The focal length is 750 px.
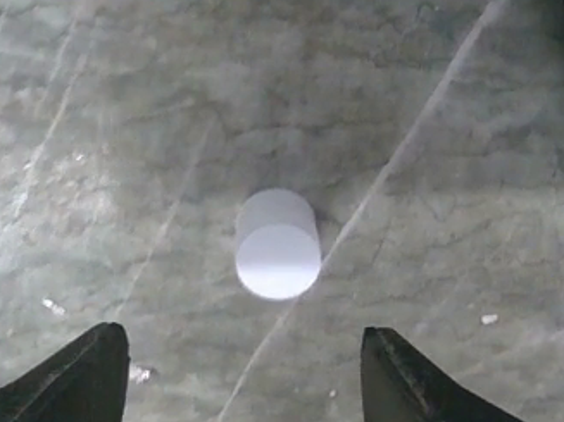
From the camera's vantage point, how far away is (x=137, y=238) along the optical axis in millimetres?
189

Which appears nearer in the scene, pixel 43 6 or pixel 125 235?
pixel 43 6

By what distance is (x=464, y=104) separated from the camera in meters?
0.178

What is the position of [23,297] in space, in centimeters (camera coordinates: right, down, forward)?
(-6.8, 2.3, 19.4)

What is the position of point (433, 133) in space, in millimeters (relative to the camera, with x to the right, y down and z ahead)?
(36, -18, 181)

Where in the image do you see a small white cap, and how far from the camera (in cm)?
(278, 247), 17.0 cm

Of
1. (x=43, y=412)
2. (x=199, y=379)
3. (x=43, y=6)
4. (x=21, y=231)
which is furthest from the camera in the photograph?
(x=199, y=379)

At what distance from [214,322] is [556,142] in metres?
0.098

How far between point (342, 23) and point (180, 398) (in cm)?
11.2

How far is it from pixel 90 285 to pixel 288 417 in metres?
0.069

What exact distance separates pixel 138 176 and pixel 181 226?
0.017m

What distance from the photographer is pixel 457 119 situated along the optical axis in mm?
180

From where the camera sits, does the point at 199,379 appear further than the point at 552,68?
Yes

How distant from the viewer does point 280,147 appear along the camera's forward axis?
0.181m

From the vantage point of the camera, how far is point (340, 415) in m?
0.215

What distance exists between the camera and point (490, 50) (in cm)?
17.3

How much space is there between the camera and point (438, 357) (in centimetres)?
20.8

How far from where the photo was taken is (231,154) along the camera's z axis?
0.593 ft
